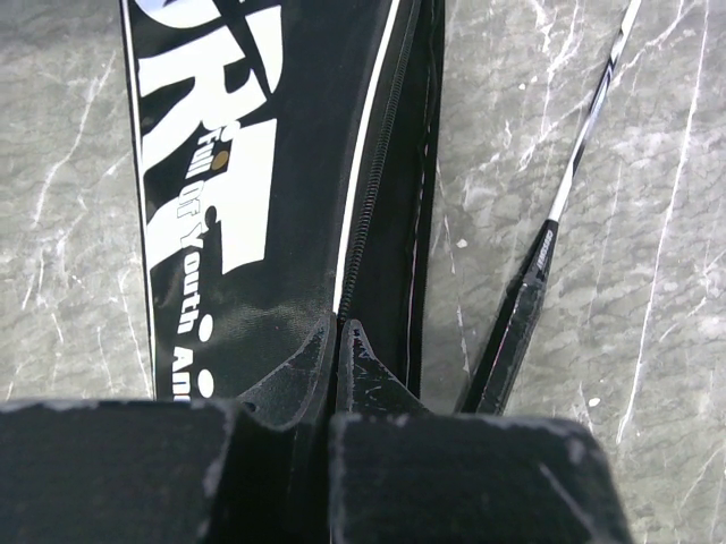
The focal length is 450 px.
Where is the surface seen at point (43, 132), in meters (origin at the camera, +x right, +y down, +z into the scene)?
(-0.217, -0.098, 0.300)

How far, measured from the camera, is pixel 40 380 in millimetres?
292

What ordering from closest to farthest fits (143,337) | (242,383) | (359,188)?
(359,188) < (242,383) < (143,337)

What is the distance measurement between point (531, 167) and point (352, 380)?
270 millimetres

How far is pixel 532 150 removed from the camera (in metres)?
0.31

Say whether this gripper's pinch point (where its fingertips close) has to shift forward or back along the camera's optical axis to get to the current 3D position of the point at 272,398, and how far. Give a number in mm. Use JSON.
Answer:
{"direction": "back", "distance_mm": 68}

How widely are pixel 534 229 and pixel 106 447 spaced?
0.31 meters

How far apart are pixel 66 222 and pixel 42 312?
0.204 feet

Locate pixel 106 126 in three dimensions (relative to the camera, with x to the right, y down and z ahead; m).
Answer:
(-0.175, -0.102, 0.302)

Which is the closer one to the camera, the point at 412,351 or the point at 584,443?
the point at 584,443

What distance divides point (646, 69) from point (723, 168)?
9.0 cm

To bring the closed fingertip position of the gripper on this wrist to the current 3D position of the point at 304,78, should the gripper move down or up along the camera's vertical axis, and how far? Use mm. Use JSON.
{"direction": "up", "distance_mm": 111}

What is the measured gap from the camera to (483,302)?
1.001ft

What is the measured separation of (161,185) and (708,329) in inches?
14.82

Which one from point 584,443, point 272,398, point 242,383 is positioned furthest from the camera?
point 242,383

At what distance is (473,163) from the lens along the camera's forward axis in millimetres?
310

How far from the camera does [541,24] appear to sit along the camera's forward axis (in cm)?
31.7

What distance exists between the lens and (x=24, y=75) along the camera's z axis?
301 millimetres

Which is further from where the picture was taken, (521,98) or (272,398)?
(521,98)

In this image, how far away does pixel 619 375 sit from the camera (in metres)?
0.31

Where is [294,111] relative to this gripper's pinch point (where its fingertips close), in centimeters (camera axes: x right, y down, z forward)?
(-2.6, -9.6, 6.2)

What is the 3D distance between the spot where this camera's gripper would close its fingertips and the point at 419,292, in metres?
0.16

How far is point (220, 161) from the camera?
23.3 centimetres

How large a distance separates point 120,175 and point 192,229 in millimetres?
104

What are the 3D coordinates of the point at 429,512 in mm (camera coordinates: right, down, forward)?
(5, 16, 29)

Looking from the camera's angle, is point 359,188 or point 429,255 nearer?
point 359,188

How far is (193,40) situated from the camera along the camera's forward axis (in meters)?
0.26
